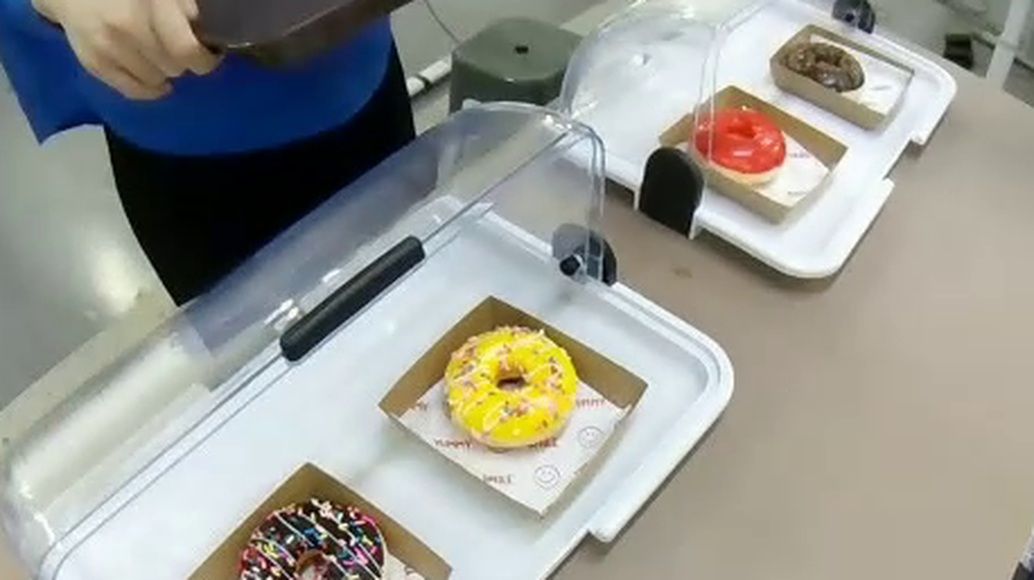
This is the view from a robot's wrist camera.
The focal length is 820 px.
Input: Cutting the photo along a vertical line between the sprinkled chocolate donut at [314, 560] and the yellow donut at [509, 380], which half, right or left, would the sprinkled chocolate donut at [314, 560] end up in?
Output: Left
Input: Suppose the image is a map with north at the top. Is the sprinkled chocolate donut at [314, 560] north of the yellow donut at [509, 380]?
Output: No
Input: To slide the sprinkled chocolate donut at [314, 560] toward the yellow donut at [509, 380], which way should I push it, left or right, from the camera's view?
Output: Right
